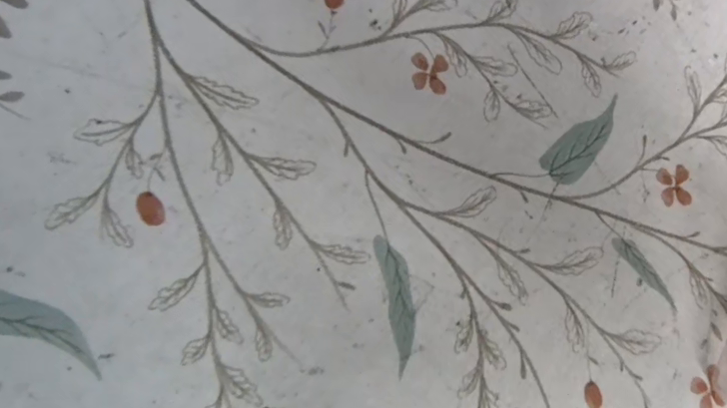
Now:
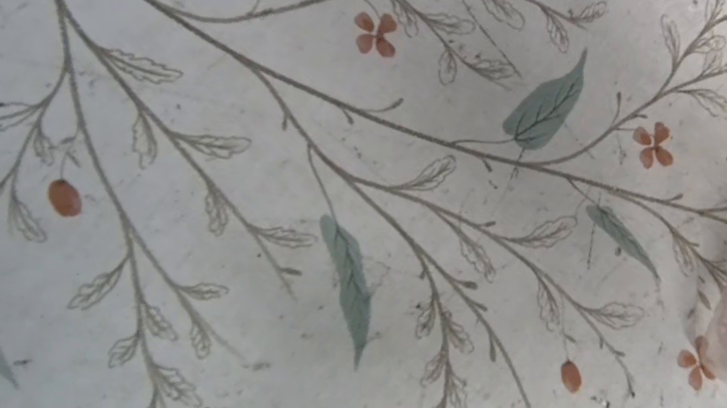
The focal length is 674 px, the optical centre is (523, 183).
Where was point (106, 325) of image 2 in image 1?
[181, 326]
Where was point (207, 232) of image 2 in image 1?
[273, 246]
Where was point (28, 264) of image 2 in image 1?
[115, 267]
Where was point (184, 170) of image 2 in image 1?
[255, 188]
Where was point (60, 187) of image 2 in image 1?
[147, 198]
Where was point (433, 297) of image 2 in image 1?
[472, 316]
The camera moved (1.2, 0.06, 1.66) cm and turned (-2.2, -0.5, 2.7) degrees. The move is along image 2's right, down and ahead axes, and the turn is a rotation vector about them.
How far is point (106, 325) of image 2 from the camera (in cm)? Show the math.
Same point in image 1: (181, 326)
Lens distortion: small, but non-square pixels can throw off triangulation
Depth: about 14.9 cm
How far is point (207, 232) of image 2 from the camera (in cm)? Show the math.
Same point in image 1: (273, 246)
Lens distortion: small
Without the rotation = (273, 246) rotated by (2.2, 0.5, -2.7) degrees = (283, 231)
Parallax in x = 283 - 207 = 76 px
Pixels from centre = 283 - 523 = -240 px
Depth = (focal length * move right - pixels from centre * move ahead) / parallax = (674 * 1.2 - (-240) * 1.66) / 76 = (808.8 - (-398.4)) / 76 = 1207.2 / 76 = 15.9 cm
